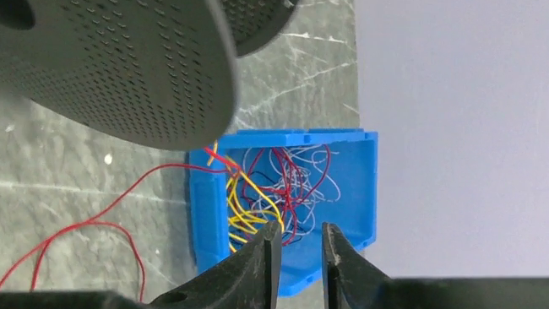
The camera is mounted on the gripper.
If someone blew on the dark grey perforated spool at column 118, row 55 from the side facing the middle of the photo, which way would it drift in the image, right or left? Left
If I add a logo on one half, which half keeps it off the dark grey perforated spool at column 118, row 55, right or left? Right
